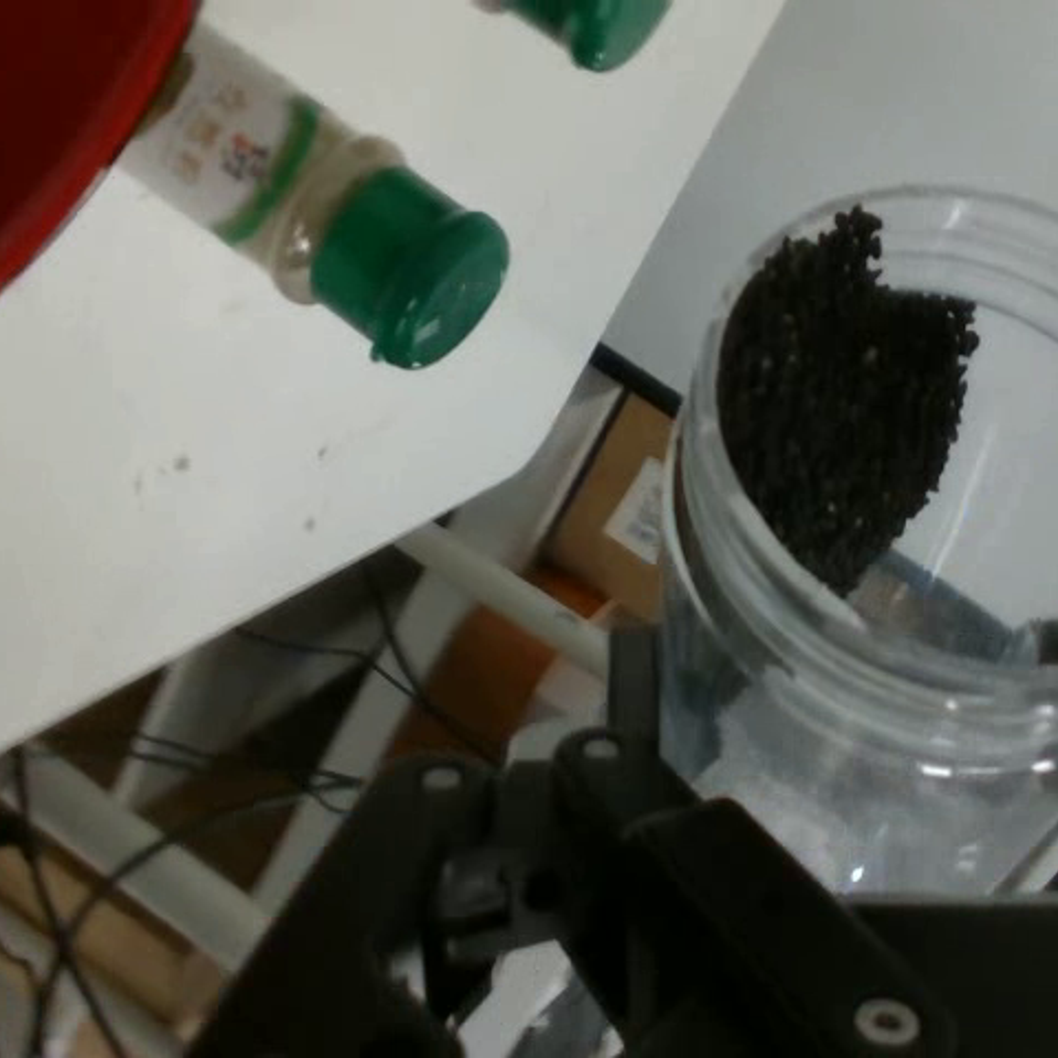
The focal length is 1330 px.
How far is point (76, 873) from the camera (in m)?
1.63
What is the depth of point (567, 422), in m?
1.27
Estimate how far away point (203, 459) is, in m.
0.45
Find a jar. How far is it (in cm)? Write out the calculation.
Position in the image: (316, 199)
Endpoints: (269, 274), (363, 135)
Span in pixels = √((363 - 269)² + (274 - 135)²) = 168 px
Physical span ≈ 3.3 cm
Depth = focal length · physical span / span in pixels = 1330 · 3.3 / 168 = 26.1 cm
